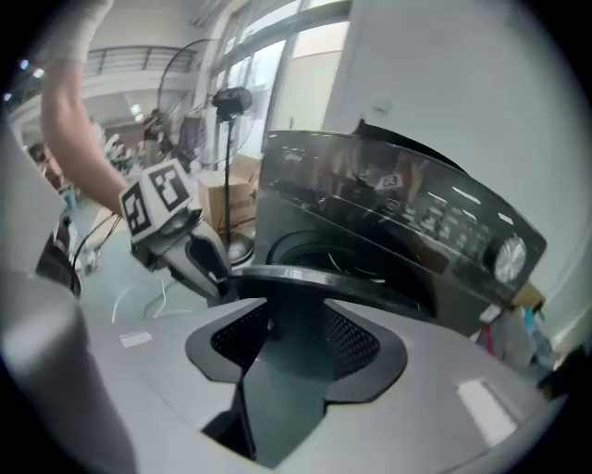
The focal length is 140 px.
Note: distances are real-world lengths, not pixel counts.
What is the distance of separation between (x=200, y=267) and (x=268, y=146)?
27.1 cm

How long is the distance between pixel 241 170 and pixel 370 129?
51.99 inches

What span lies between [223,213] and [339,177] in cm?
114.7

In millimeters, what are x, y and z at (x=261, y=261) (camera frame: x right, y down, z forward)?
(-111, 88, 424)

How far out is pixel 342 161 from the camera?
0.19m

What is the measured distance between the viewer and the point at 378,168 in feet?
0.52

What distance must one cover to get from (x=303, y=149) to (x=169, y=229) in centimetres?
23.9

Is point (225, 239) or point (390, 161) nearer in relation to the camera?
point (390, 161)

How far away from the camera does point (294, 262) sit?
0.34 m

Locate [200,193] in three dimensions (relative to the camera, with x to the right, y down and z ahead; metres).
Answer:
(-0.904, -0.368, 1.133)

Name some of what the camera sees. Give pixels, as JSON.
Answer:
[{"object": "windows", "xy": [278, 56]}]

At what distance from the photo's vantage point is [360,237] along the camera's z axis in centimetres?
20.5

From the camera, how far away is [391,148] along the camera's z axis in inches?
5.56

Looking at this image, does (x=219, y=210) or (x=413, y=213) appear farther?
(x=219, y=210)

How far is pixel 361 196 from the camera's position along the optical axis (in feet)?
0.61

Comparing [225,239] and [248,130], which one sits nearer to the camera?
[225,239]

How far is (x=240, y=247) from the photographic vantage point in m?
1.06

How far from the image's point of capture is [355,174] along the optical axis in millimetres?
181
